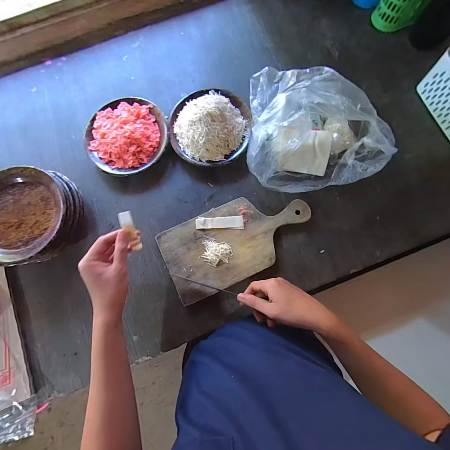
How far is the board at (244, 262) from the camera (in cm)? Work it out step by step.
Edge pixels: (168, 271), (309, 206)
True size ~ 32.6 cm
Size in pixels = sqrt((309 - 168)**2 + (271 - 206)**2) = 155 px
Focal length ~ 230 px
Depth = focal length * true size / size in pixels = 230 * 32.6 / 155 = 48.4 cm
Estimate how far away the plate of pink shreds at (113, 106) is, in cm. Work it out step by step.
Edge pixels: (84, 139), (168, 139)
True size ~ 19.0 cm
Size in pixels = 168 - 84 = 84 px
Depth = focal length * true size / size in pixels = 230 * 19.0 / 84 = 52.0 cm
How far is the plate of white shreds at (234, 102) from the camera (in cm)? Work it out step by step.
Edge pixels: (168, 127), (250, 127)
True size ~ 18.0 cm
Size in pixels = 250 - 168 = 82 px
Depth = focal length * true size / size in pixels = 230 * 18.0 / 82 = 50.5 cm
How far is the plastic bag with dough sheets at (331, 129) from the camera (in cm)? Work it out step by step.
Edge pixels: (247, 149), (397, 149)
True size ~ 30.3 cm
Size in pixels = 397 - 247 = 150 px
Depth = focal length * true size / size in pixels = 230 * 30.3 / 150 = 46.5 cm
